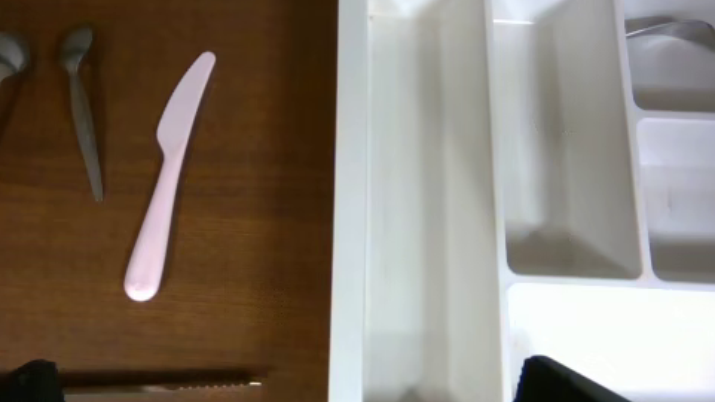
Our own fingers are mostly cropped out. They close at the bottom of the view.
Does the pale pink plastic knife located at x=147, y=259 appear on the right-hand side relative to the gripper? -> no
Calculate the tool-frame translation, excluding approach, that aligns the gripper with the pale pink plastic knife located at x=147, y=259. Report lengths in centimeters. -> The alignment correction needed for the pale pink plastic knife located at x=147, y=259 in the gripper's frame is 8.9 cm left and 8.6 cm down.
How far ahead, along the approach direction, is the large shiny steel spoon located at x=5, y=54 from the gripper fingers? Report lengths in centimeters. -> 26.8 cm forward.
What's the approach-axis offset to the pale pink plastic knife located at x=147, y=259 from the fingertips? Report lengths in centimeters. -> Around 18.7 cm to go.
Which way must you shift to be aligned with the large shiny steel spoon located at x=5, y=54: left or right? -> The answer is left.
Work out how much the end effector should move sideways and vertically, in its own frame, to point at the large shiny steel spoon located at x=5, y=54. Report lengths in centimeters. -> It's 19.4 cm left and 2.7 cm up in the gripper's frame.
